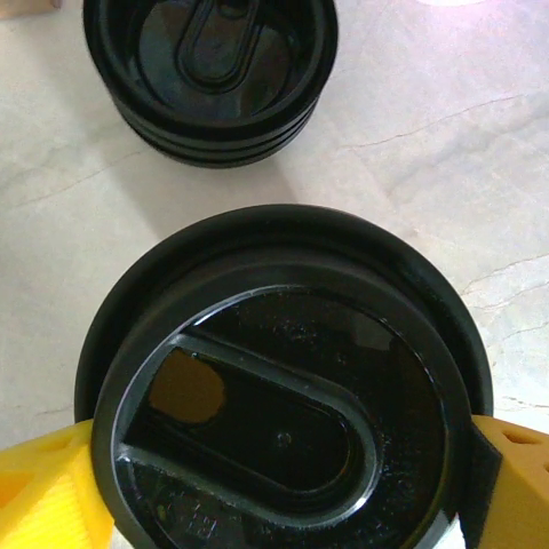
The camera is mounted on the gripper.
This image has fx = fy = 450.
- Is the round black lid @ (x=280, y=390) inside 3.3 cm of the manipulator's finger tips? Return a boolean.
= True
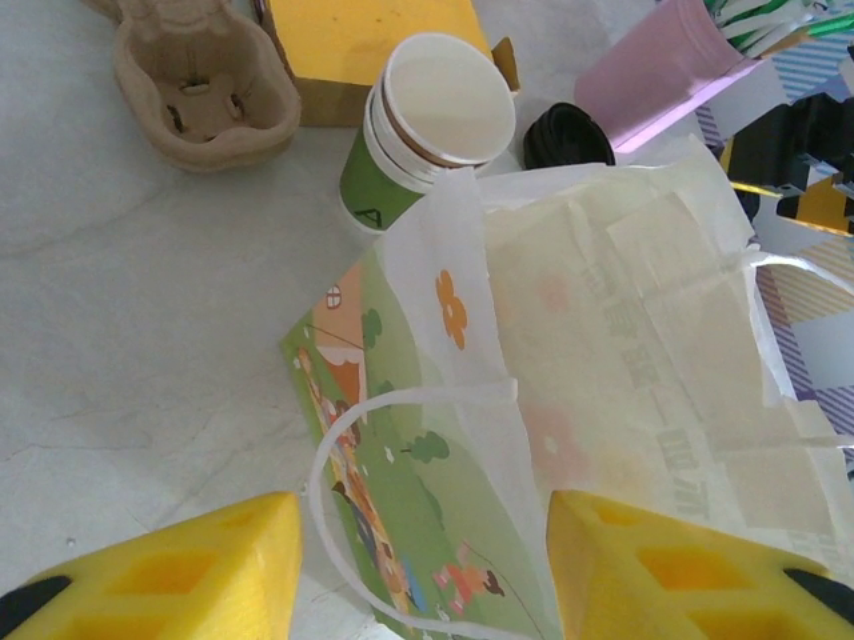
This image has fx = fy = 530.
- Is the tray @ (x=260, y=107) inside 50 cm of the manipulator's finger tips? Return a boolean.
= True
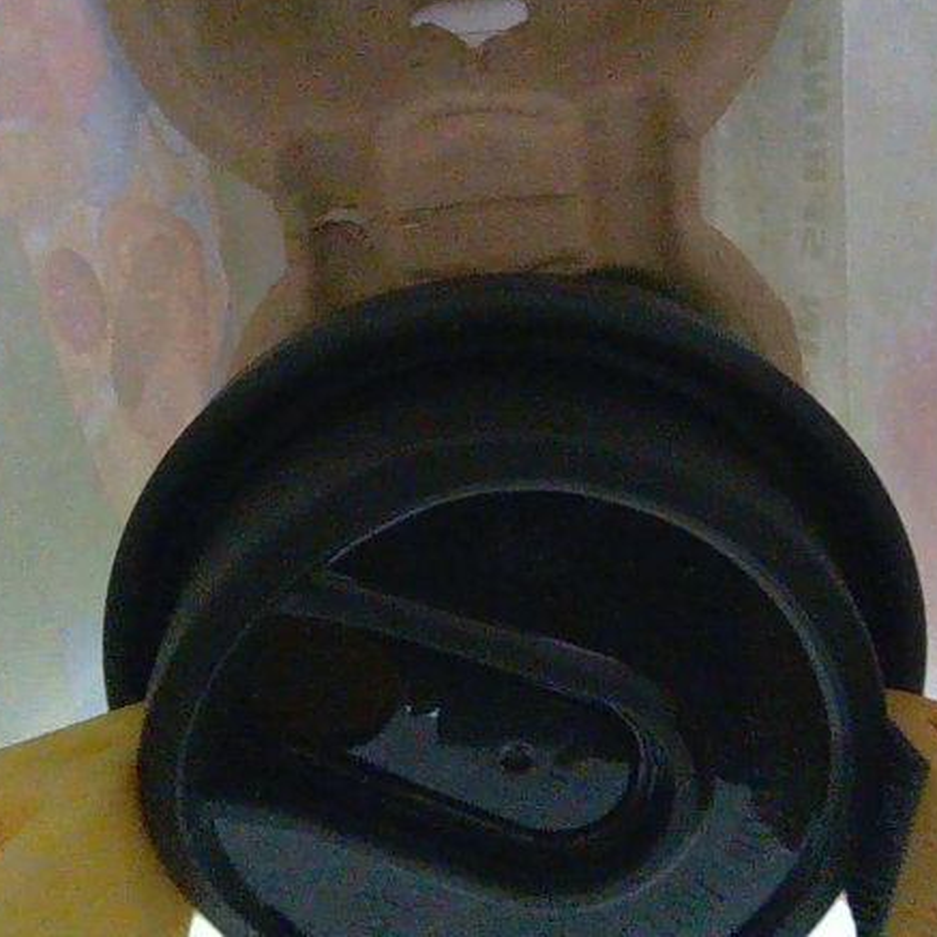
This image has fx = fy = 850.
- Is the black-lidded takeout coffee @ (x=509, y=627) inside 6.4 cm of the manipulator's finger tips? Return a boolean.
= True
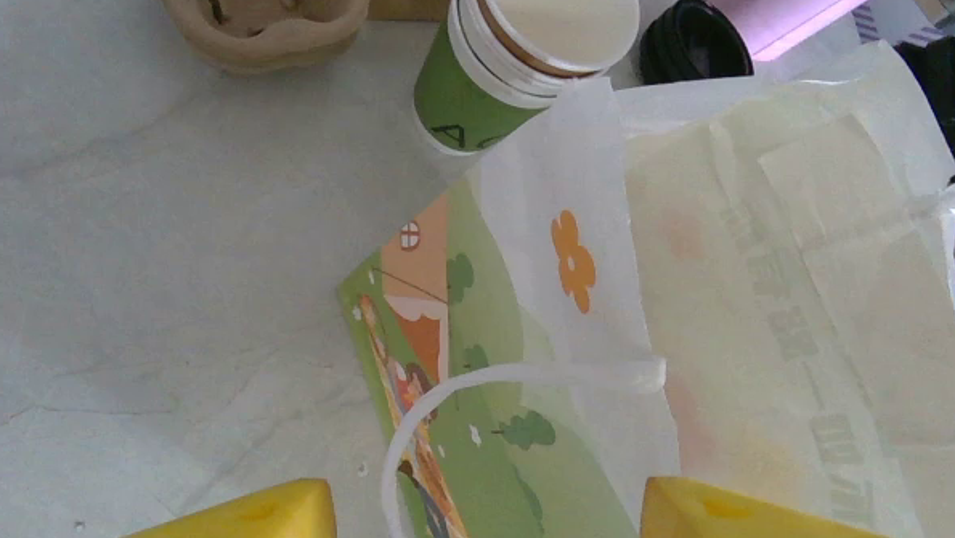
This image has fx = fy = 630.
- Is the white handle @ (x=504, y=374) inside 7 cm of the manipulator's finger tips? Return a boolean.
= False
